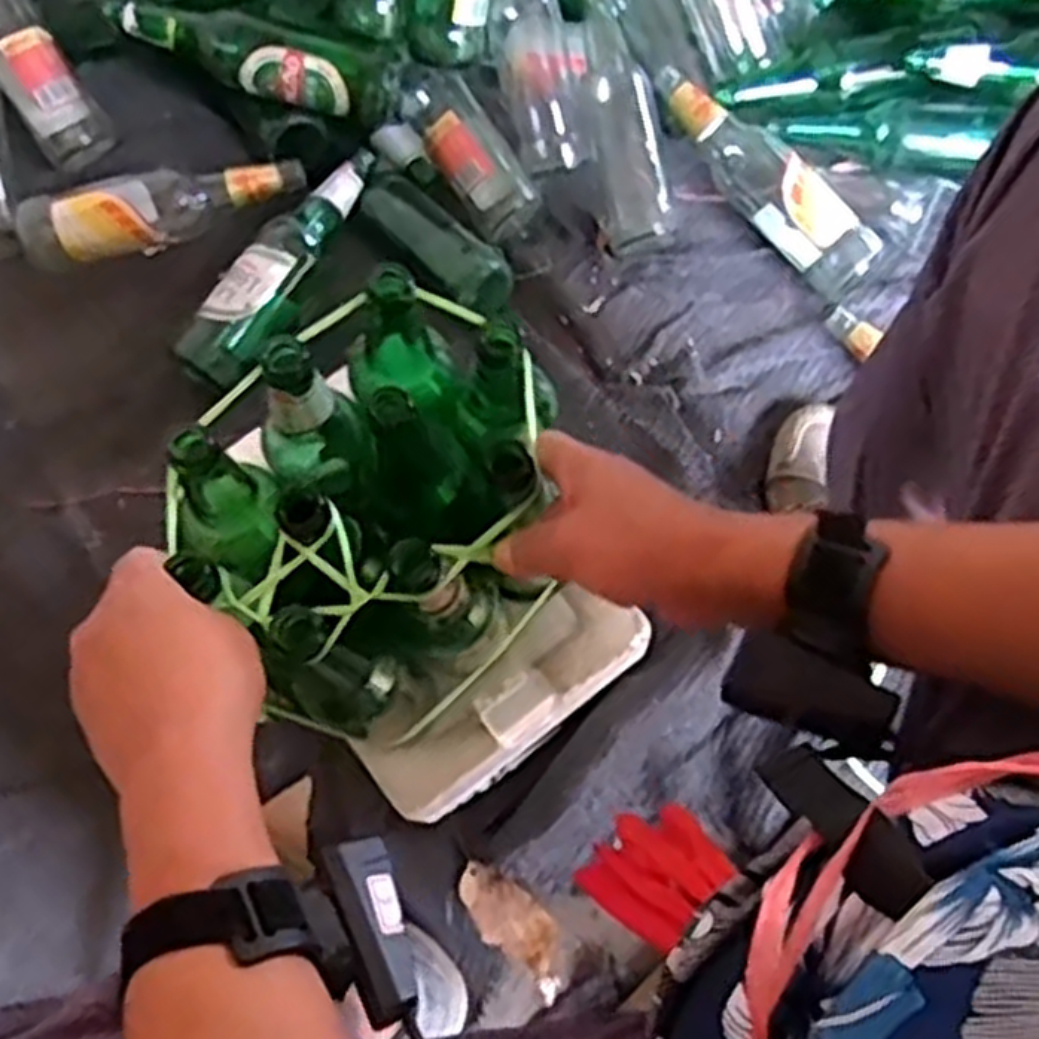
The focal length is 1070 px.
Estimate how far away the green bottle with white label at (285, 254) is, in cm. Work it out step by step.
Opposite edges: (373, 157), (193, 370)
Physical size: about 24.9 cm
Size in pixels = sqrt((373 - 193)^2 + (370 - 157)^2) = 279 px
Depth = focal length * physical size / size in pixels = 1070 * 24.9 / 279 = 95.5 cm
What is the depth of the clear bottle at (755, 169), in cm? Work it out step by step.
Opposite edges: (660, 68), (860, 277)
Physical size: about 26.8 cm
Size in pixels = sqrt((860 - 660)^2 + (277 - 68)^2) = 289 px
Depth = focal length * physical size / size in pixels = 1070 * 26.8 / 289 = 99.2 cm
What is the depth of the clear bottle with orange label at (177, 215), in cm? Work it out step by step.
Opposite edges: (14, 234), (305, 184)
Physical size: about 27.1 cm
Size in pixels = sqrt((305 - 14)^2 + (234 - 184)^2) = 295 px
Depth = focal length * physical size / size in pixels = 1070 * 27.1 / 295 = 98.3 cm
